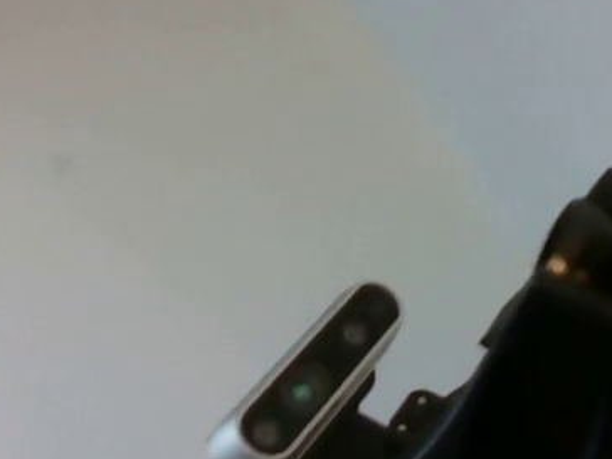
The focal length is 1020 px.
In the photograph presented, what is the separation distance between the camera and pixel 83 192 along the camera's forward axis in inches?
29.42

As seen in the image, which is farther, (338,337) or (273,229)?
(273,229)

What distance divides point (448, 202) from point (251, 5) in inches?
8.31

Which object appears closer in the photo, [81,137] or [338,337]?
[338,337]

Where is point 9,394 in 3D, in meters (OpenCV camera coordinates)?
(-0.209, 0.117, 0.729)

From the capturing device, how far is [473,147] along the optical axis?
82.4 centimetres

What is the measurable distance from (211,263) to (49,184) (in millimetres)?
127

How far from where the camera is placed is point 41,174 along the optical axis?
74.5cm

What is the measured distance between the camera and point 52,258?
74.1 cm

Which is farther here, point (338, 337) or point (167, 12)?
point (167, 12)

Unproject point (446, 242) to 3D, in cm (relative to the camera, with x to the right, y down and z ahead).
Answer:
(10.9, 1.0, 78.4)

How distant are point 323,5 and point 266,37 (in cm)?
5.3

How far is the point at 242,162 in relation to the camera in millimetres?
769

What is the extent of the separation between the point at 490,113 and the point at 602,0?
119mm

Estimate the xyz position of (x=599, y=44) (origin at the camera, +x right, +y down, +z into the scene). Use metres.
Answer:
(0.227, -0.143, 0.788)

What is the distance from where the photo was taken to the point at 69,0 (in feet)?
2.48

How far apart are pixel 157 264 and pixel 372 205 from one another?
17.0 centimetres

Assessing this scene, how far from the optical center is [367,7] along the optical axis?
2.694 ft

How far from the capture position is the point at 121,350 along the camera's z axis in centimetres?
74.1

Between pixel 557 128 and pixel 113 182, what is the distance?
348 mm

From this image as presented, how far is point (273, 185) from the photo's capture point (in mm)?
772
